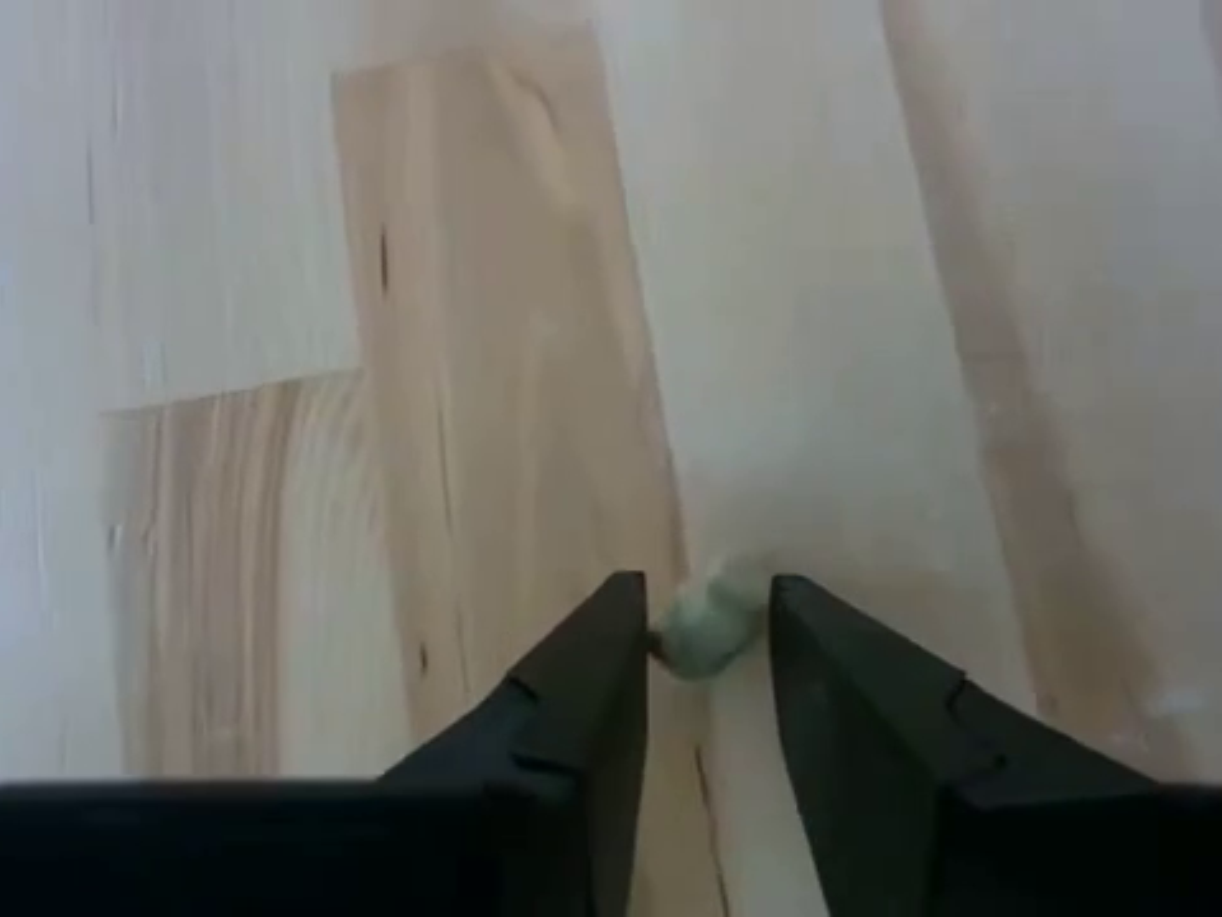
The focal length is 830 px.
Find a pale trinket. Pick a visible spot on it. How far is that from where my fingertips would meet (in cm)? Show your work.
Where the fingertips would meet: at (712, 610), depth ≈ 11.0 cm
Pale trinket: at (706, 625), depth ≈ 11.5 cm
Forward = object depth − fingertip depth = 11.5 − 11.0 = 0.5 cm
Right of the fingertips ≈ 0.0 cm
Down from the fingertips ≈ 0.3 cm
Total distance = √(forward² + right² + down²) = √(0.5² + 0.0² + 0.3²) = 0.6 cm
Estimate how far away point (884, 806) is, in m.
0.070
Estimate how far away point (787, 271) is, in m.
0.121
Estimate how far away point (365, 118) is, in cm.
12.9
